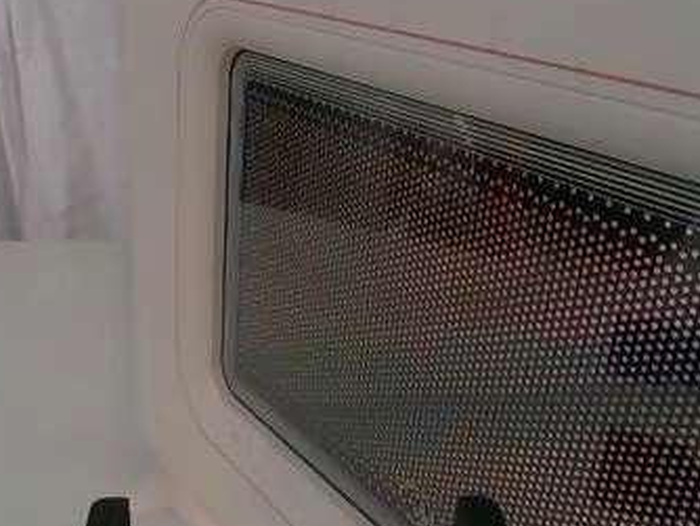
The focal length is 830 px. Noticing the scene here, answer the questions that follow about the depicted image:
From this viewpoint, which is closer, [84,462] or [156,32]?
[156,32]

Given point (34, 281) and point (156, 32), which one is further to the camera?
point (34, 281)

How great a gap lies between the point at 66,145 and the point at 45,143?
0.055ft

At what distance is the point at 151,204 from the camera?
1.004ft

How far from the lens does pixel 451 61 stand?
187 mm

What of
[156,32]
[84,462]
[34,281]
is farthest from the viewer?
[34,281]

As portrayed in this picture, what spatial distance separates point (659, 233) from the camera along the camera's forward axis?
0.548 feet

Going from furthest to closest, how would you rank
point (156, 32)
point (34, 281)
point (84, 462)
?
point (34, 281) → point (84, 462) → point (156, 32)

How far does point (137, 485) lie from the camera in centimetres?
36.2

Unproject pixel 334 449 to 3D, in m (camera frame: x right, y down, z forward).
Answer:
(-0.005, 0.058, 0.260)

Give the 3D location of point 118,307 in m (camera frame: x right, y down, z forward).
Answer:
(-0.147, 0.028, 0.514)

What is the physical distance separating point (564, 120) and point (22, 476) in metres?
0.296

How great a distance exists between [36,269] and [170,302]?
282mm

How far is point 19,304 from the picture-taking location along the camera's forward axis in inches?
19.92

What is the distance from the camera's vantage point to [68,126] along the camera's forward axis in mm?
641

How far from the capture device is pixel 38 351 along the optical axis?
45.8 cm

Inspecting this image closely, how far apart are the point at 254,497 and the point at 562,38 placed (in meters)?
0.196

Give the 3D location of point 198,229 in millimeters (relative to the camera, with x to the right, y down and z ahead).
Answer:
(-54, -12, 288)

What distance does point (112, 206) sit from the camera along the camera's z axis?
0.674m

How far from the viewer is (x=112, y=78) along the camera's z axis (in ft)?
2.085

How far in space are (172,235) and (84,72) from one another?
0.386m
